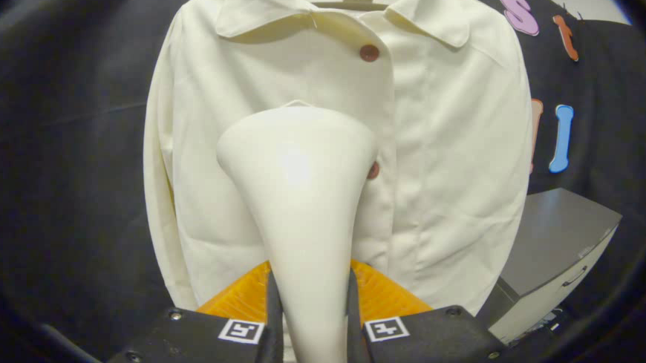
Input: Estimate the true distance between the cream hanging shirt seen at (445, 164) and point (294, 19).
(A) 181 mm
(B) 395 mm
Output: A
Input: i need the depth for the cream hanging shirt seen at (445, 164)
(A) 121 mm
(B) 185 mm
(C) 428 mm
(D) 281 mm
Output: B
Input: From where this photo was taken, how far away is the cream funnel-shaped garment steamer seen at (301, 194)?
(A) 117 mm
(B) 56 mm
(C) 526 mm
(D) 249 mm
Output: A
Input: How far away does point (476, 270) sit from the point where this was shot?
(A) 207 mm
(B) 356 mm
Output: A
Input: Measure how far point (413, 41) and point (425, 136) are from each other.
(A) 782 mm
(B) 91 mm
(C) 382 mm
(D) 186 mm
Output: B
